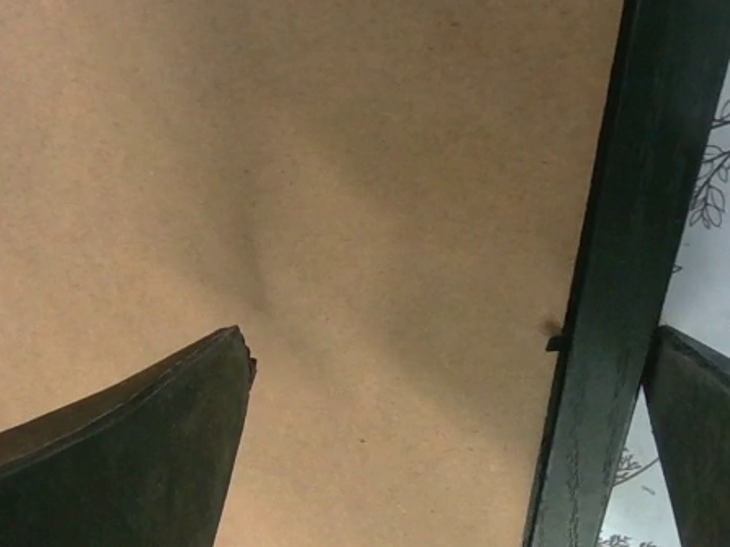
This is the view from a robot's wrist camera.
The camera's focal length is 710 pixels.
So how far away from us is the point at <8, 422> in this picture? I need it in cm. Estimated at 24.6 cm.
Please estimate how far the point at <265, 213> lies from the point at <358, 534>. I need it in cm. Estimated: 9.8 cm.
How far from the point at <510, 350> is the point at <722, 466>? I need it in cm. Best guess: 5.6 cm.
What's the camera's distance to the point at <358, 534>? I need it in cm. I'd say 20.2 cm.
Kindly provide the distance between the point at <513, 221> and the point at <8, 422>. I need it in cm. Looks like 19.1 cm.
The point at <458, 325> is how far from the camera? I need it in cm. Around 15.3 cm.
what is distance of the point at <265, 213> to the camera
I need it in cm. The point at <265, 213> sits about 16.2 cm away.
